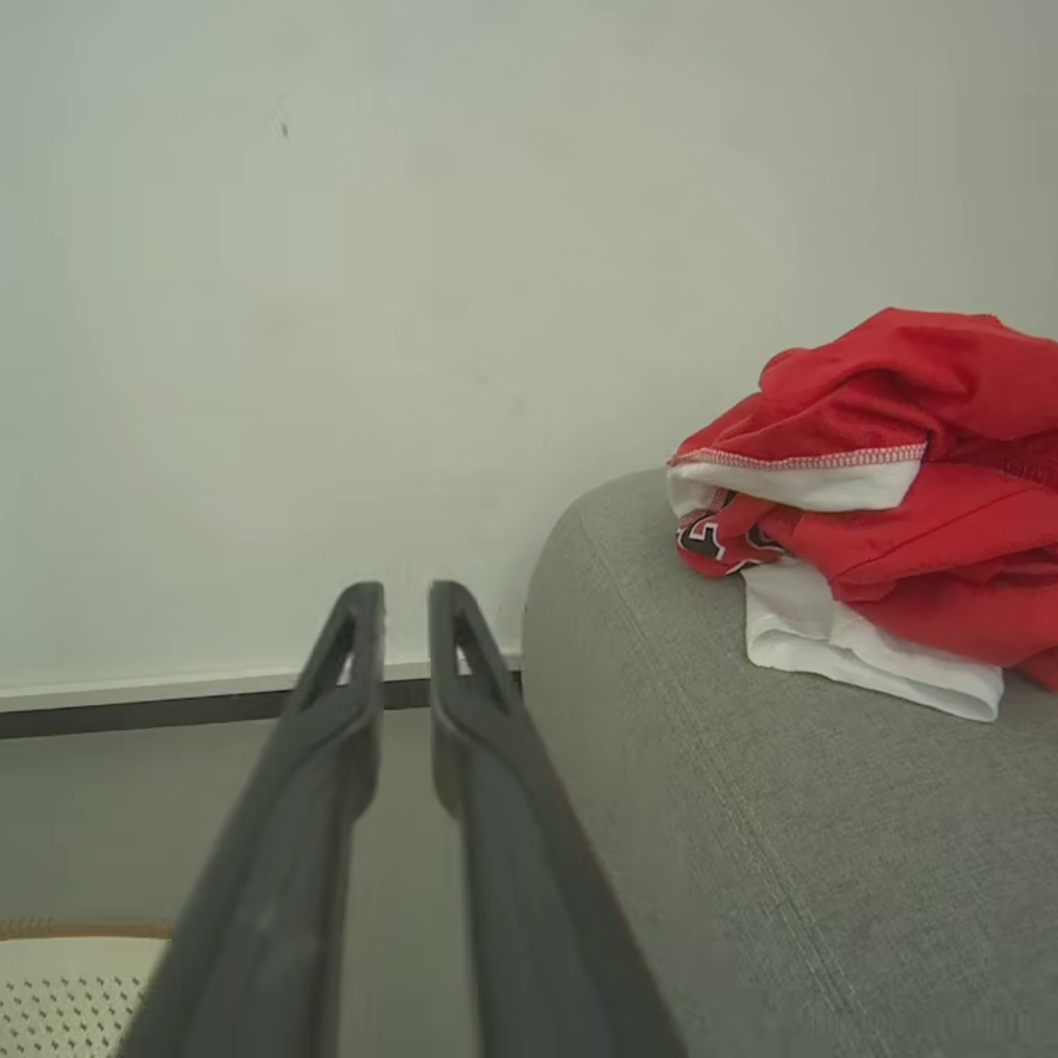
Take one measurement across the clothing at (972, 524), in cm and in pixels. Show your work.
True size: about 12.7 cm
Endpoints: (932, 647), (1034, 337)
Apparent size = sqrt((1034 - 932)^2 + (647 - 337)^2) = 326 px
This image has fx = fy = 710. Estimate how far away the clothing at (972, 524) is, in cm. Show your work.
Distance from the camera = focal length * true size / apparent size = 710 * 12.7 / 326 = 27.7 cm
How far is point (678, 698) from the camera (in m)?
0.35
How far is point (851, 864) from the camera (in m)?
0.25
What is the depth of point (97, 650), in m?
0.77
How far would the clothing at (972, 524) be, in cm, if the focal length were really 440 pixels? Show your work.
Distance from the camera = focal length * true size / apparent size = 440 * 12.7 / 326 = 17.1 cm
